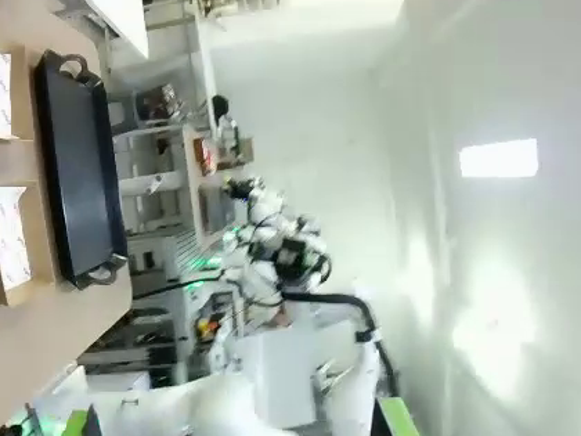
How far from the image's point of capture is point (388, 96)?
193.40 inches

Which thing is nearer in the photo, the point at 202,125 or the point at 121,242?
the point at 121,242

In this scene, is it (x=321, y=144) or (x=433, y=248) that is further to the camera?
(x=321, y=144)

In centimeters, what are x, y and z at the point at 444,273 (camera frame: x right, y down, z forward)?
(135.3, 46.6, 422.6)

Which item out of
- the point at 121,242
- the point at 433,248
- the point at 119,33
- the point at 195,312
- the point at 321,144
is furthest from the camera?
the point at 321,144

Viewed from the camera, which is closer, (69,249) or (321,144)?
(69,249)

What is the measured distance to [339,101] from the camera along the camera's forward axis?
4.897m

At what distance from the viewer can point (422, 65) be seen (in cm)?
412.1

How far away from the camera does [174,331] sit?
7.956 feet

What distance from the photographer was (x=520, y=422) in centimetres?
294.6

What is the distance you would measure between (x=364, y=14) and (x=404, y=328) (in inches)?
127.49

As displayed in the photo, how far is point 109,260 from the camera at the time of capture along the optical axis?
3.038 ft

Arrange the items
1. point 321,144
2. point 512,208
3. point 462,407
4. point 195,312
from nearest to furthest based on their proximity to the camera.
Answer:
1. point 195,312
2. point 512,208
3. point 462,407
4. point 321,144

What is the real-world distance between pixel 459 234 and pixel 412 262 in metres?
1.179

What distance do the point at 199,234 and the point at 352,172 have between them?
2.880 metres

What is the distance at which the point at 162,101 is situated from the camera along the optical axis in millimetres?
3257

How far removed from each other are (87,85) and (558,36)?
231.5 centimetres

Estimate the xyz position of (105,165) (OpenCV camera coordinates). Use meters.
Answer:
(-0.368, -0.109, 0.955)

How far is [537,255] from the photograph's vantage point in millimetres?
2769

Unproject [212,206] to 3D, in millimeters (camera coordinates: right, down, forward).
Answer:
(-417, -61, 2664)

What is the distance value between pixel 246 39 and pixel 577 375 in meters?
3.498

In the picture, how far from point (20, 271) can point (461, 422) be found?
4281mm

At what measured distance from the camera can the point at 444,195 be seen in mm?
4086
